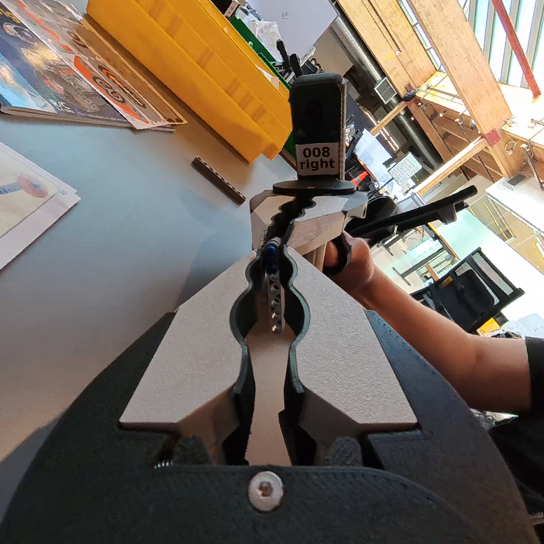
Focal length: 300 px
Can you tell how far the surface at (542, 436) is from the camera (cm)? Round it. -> Approx. 31 cm.
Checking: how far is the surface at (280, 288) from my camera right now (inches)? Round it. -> Approx. 6 in.
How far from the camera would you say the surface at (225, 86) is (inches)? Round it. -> Approx. 16 in.
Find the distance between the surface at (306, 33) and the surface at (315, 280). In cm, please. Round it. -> Approx. 403 cm.
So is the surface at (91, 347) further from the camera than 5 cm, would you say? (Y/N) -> Y.
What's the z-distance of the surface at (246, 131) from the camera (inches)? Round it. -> Approx. 18 in.
